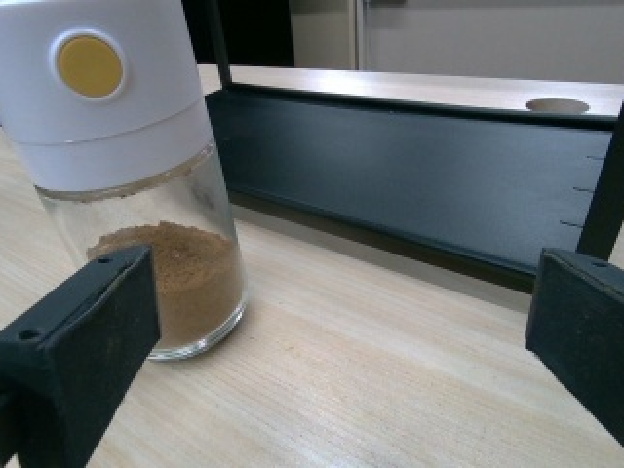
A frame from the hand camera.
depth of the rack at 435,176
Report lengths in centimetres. 24.6
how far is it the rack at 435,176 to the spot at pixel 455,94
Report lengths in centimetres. 16.6
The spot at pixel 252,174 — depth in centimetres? 28.0
